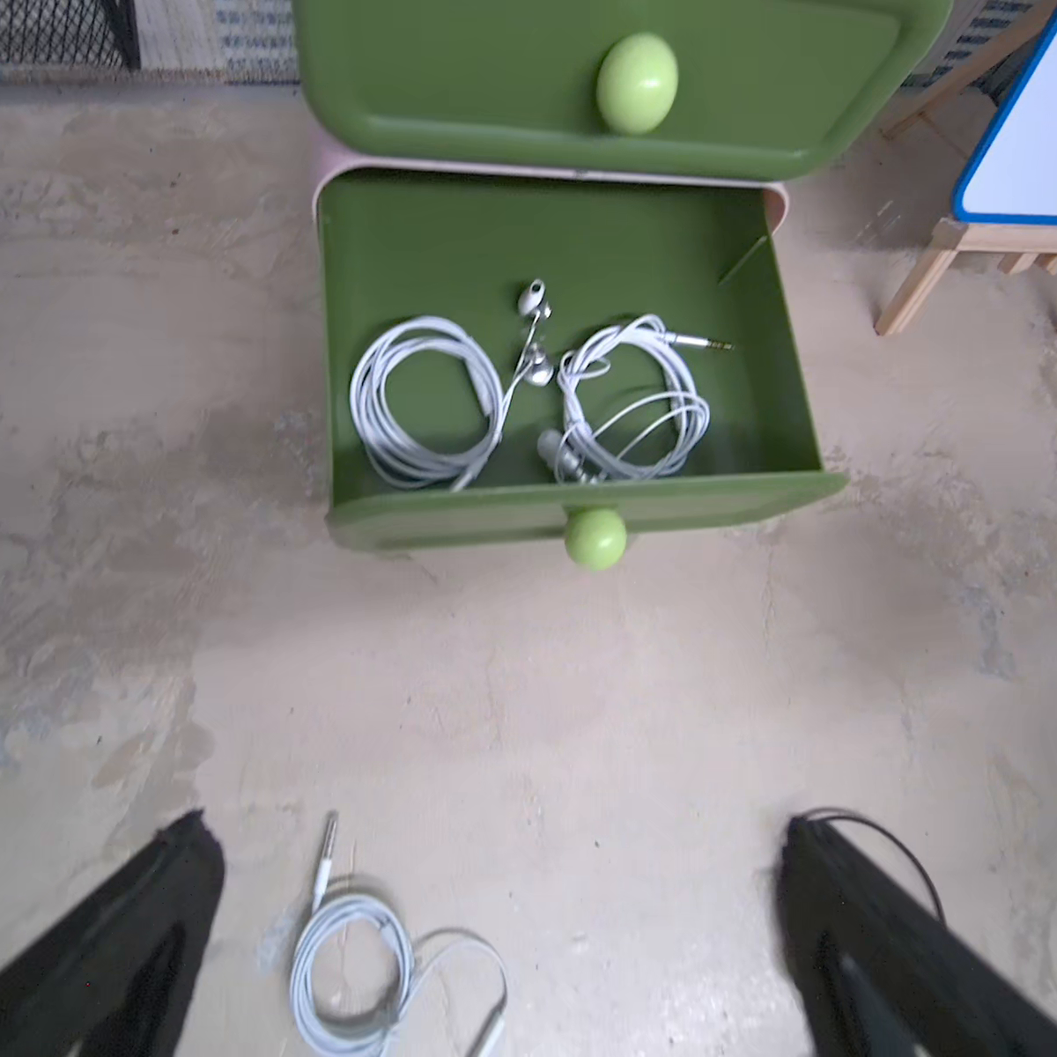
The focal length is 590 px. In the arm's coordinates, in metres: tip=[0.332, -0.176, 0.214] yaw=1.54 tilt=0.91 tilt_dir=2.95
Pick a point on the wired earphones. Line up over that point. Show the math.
Wired earphones: pixel (635, 402)
Going straight down, the gripper lands at: (419, 815)
Error right in the image ≈ 0.084 m
Error up in the image ≈ 0.163 m
Image right, in the arm's axes = (cos(yaw), sin(yaw)) = (cos(1.54), sin(1.54)) = (0.031, 1.000)
Image up, in the arm's axes = (-sin(yaw), cos(yaw)) = (-1.000, 0.031)
Move = error right × image right + error up × image up = 0.084 × (0.031, 1.000) + 0.163 × (-1.000, 0.031) = (-0.160, 0.089) m
Goal = tip + move = (0.332, -0.176) + (-0.160, 0.089) = (0.172, -0.087) m
Length of the move = √((-0.160)² + 0.089²) = 0.183 m
Lined up already (within 0.02 m)? 0.183 ≥ 0.02, so no
